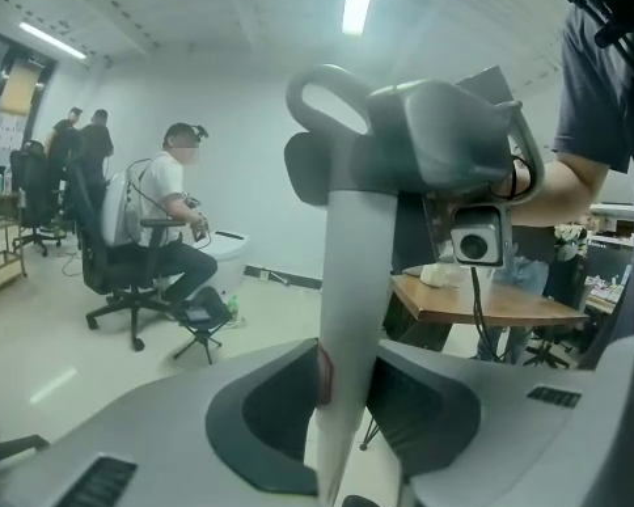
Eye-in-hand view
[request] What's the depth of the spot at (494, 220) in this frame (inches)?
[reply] 3.5 inches
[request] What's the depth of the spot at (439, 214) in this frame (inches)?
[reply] 4.8 inches
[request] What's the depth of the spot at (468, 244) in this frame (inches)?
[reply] 4.2 inches
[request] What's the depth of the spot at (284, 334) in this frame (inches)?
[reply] 56.9 inches
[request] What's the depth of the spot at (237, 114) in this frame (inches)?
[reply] 77.2 inches
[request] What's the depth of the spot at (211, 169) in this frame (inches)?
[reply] 82.6 inches
